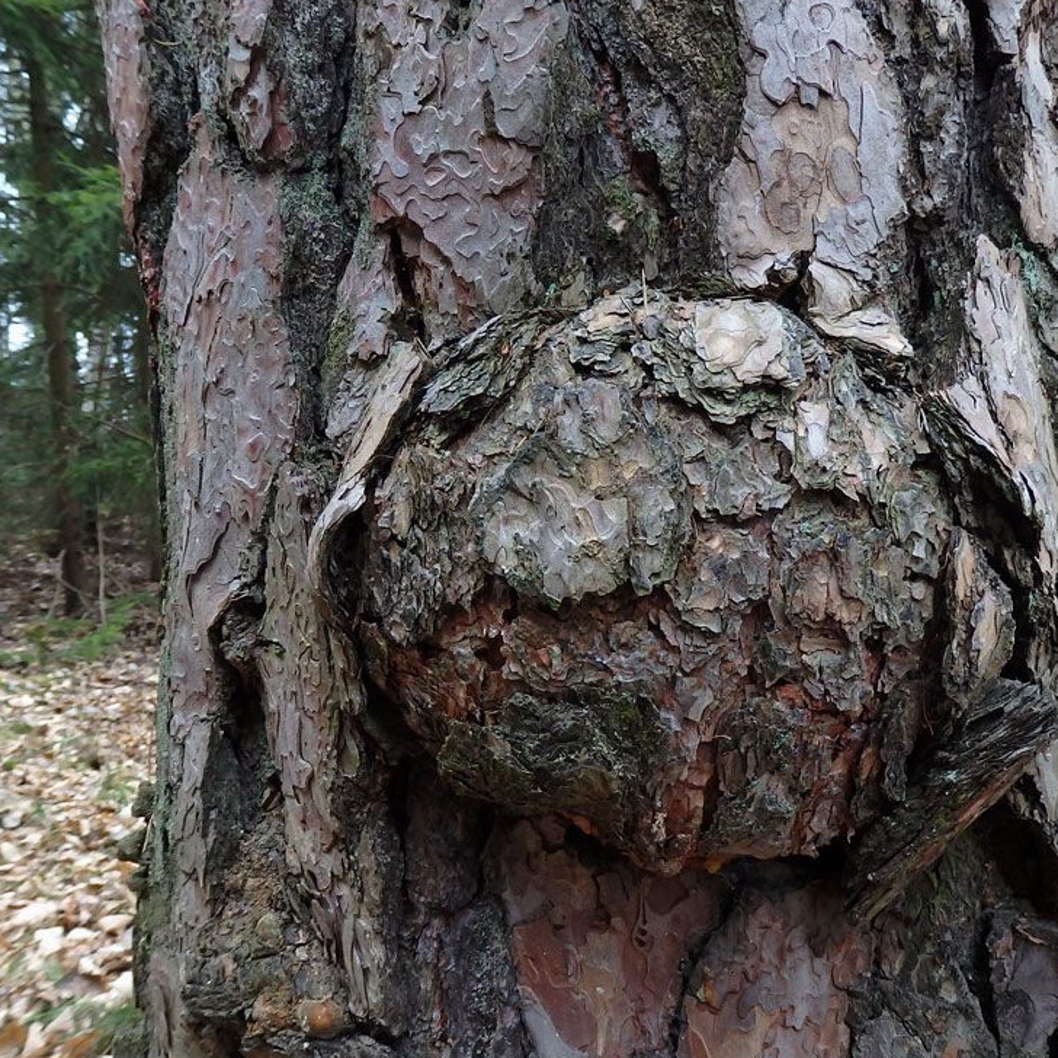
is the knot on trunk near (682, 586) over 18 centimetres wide Yes.
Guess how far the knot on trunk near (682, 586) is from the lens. Around 40.7 centimetres.
